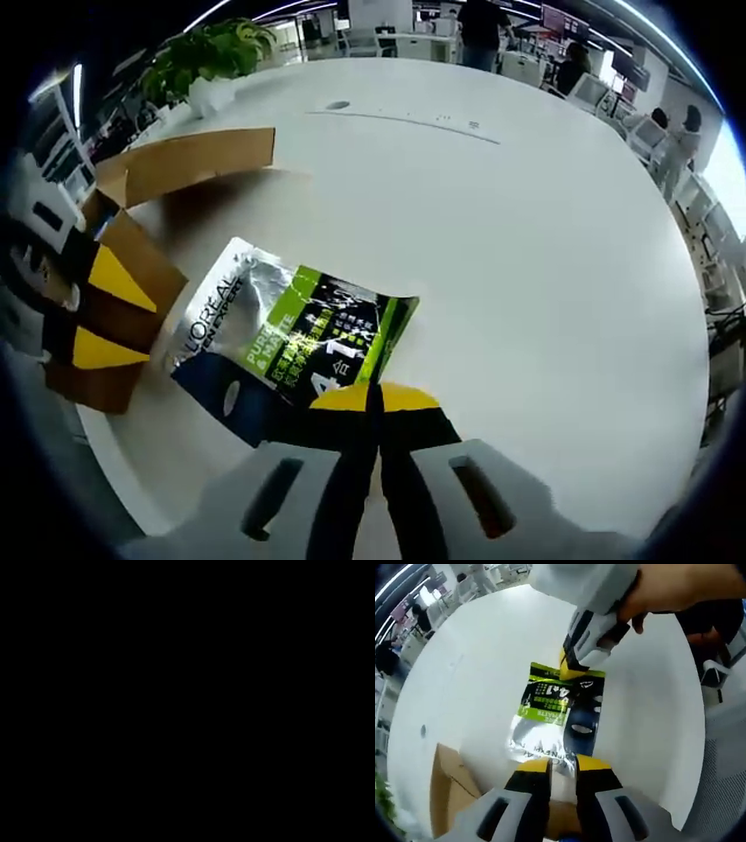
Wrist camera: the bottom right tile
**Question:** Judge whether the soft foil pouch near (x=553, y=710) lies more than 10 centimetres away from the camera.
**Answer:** Yes

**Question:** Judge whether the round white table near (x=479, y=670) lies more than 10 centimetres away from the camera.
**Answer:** Yes

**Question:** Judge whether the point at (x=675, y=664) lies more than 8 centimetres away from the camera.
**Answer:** Yes

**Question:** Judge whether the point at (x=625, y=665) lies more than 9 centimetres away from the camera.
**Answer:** Yes

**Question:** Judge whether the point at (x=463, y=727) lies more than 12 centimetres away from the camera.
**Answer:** Yes

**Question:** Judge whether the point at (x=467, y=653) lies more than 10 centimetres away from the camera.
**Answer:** Yes

